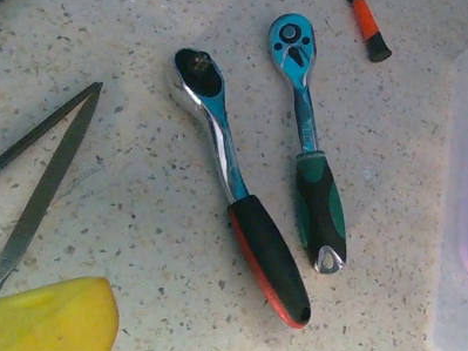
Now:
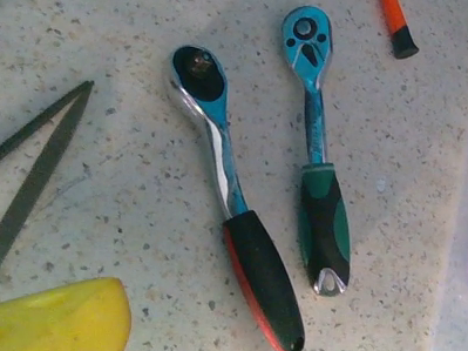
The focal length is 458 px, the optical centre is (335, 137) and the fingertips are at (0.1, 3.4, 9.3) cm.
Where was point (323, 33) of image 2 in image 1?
[306, 36]
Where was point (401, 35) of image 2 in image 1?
[375, 40]
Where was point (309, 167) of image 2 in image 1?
[302, 155]
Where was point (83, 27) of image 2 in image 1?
[90, 35]
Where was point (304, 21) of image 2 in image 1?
[289, 27]
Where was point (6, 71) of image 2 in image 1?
[22, 73]
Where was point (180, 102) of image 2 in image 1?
[182, 99]
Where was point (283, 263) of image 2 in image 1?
[285, 243]
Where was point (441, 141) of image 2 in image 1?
[418, 135]
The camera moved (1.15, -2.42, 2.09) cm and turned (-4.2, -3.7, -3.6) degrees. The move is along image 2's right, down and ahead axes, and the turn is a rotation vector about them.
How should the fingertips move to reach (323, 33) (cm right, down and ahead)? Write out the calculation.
In image 1: (306, 36)
Lens distortion: small
Corrected for the turn = (306, 36) rotated by (4.2, 3.7, 3.6) degrees = (343, 0)
Disparity in y = 0 - 33 = -33 px
Pixels from centre = 0 - 137 = -137 px
Depth = (focal length * move down - pixels from centre * move ahead) / disparity = (458 * (-2.42) - (-137) * 2.09) / (-33) = (-1108.36 - (-286.33)) / (-33) = -822.03 / (-33) = 24.9 cm
Right of the camera = (x - centre x) * depth / focal length = (323 - 335) * 24.9 / 458 = -0.7 cm
Down from the camera = (y - centre y) * depth / focal length = (33 - 137) * 24.9 / 458 = -5.7 cm
Offset = (right, down, depth) - fingertips = (-0.7, -5.7, 24.9) - (0.1, 3.4, 9.3) = (-0.8, -9.1, 15.6) cm
Would the fingertips close on that exact spot? no
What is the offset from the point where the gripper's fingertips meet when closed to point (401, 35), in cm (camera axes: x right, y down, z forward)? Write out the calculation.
In image 1: (375, 40)
Lens distortion: small
Corrected for the turn = (375, 40) rotated by (4.2, 3.7, 3.6) degrees = (413, 7)
Disparity in y = 7 - 35 = -28 px
Pixels from centre = 7 - 137 = -130 px
Depth = (focal length * move down - pixels from centre * move ahead) / disparity = (458 * (-2.42) - (-130) * 2.09) / (-28) = (-1108.36 - (-271.7)) / (-28) = -836.66 / (-28) = 29.9 cm
Right of the camera = (x - centre x) * depth / focal length = (401 - 335) * 29.9 / 458 = 4.3 cm
Down from the camera = (y - centre y) * depth / focal length = (35 - 137) * 29.9 / 458 = -6.7 cm
Offset = (right, down, depth) - fingertips = (4.3, -6.7, 29.9) - (0.1, 3.4, 9.3) = (4.2, -10.1, 20.6) cm
Would the fingertips close on that exact spot? no
